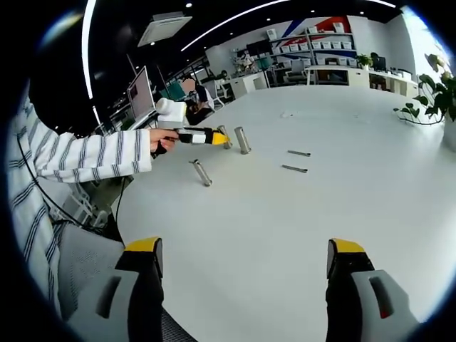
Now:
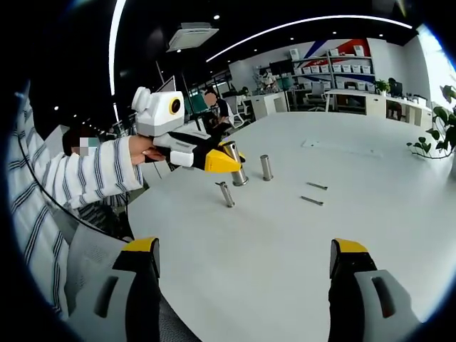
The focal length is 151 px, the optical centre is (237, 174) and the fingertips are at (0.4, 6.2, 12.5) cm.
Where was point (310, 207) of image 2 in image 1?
[293, 176]
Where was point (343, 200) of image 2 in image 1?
[329, 166]
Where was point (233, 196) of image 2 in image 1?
[209, 173]
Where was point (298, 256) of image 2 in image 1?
[283, 232]
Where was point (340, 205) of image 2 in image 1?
[326, 172]
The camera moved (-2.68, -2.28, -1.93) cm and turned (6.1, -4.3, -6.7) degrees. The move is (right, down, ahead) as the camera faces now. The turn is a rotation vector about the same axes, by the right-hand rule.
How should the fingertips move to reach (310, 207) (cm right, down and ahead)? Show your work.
Match in image 1: (293, 176)
Lens distortion: small
With the camera's turn undone = (293, 176) rotated by (-6.1, 4.3, 6.7) degrees = (305, 200)
Disparity in y = 200 - 207 = -7 px, too small to triangulate
Depth by eye ≈ 26.9 cm
Right of the camera ≈ 14.4 cm
Down from the camera ≈ 6.6 cm
Offset = (right, down, depth) - fingertips = (14.4, 6.6, 26.9) - (0.4, 6.2, 12.5) = (14.0, 0.4, 14.4) cm
Between the fingers? no
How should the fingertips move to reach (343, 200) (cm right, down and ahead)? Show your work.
Match in image 1: (329, 166)
Lens distortion: too large to triangulate
Depth by eye ≈ 25.0 cm
Right of the camera ≈ 21.7 cm
Down from the camera ≈ 5.3 cm
Offset = (right, down, depth) - fingertips = (21.7, 5.3, 25.0) - (0.4, 6.2, 12.5) = (21.3, -0.9, 12.5) cm
Between the fingers? no
